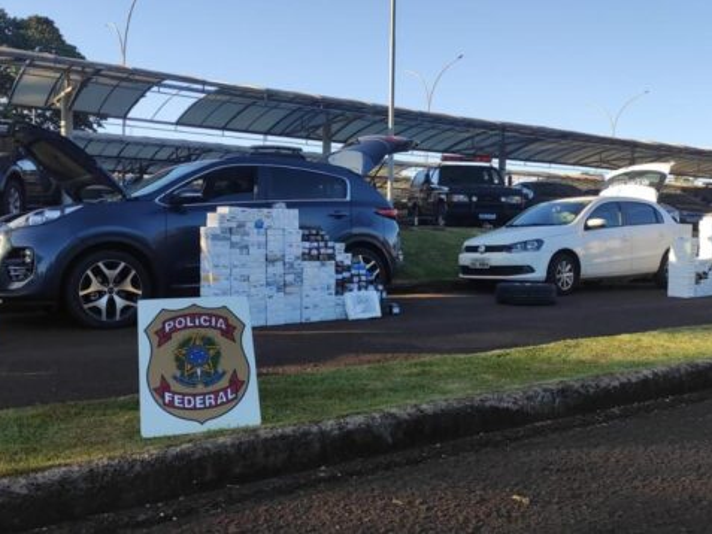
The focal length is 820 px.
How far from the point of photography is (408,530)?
3448 mm

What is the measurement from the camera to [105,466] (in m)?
3.65

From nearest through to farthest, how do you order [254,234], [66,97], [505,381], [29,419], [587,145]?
[29,419]
[505,381]
[254,234]
[66,97]
[587,145]

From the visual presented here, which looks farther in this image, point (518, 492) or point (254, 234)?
point (254, 234)

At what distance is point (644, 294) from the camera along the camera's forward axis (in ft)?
43.0

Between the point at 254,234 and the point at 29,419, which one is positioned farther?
the point at 254,234

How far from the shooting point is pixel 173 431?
13.6 feet

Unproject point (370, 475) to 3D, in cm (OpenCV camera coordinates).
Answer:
(8, 105, 415)

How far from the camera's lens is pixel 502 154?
113 feet

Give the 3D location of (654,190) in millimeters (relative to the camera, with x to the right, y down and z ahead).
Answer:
(6271, -1616, 17274)

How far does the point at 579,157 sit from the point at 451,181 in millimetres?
22396

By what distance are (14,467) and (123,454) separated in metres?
0.47

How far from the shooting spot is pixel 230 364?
14.5 feet

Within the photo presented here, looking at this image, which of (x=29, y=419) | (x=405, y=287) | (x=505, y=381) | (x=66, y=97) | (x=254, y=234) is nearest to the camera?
(x=29, y=419)

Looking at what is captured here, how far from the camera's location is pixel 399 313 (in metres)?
9.83

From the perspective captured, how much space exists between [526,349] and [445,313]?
3217mm

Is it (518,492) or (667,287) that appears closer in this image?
(518,492)

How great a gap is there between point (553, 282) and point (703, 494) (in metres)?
8.71

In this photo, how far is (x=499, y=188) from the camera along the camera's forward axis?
69.2ft

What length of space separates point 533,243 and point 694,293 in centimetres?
261

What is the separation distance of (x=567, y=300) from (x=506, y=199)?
9.41m

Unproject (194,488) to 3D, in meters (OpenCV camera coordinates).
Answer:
(-0.76, 1.05, 3.86)

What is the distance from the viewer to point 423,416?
4.61 metres
